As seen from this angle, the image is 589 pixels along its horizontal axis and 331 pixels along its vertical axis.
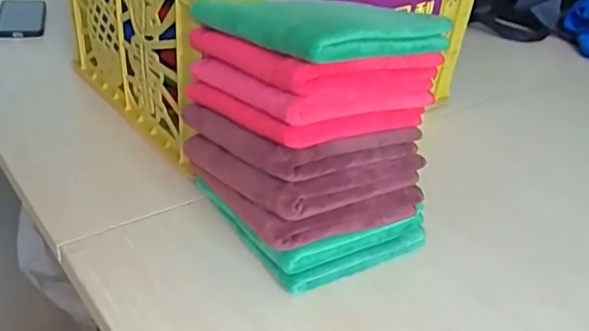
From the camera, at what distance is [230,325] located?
49.6cm

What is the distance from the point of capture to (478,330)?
51.4cm

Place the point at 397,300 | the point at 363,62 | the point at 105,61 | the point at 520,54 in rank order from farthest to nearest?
the point at 520,54
the point at 105,61
the point at 397,300
the point at 363,62

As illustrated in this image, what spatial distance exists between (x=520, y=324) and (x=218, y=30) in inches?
14.66

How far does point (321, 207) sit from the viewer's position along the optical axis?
0.501 m

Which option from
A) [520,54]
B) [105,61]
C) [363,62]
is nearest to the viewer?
[363,62]

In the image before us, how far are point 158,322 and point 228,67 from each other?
0.230 meters

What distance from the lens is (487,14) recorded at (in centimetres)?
139.1

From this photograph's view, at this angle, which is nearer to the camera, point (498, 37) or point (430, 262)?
point (430, 262)

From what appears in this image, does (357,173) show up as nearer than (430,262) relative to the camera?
Yes

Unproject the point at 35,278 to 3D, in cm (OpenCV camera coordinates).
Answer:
(-59.3, 25.9, 135.1)

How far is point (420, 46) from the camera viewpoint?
20.20 inches

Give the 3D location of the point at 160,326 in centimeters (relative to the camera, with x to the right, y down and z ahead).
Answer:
(-11.2, 13.5, 49.2)

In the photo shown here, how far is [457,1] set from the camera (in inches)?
33.37

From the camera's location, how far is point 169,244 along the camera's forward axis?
571mm

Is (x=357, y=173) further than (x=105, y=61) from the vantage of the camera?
No

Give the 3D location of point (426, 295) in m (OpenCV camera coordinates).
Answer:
(0.122, 0.120, 0.546)

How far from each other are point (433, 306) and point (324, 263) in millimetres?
106

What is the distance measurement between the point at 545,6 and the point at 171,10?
1.094 meters

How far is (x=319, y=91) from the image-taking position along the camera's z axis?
46.2 cm

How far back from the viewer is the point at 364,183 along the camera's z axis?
0.528m

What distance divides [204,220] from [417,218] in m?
0.215

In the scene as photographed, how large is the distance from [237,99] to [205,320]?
7.59 inches
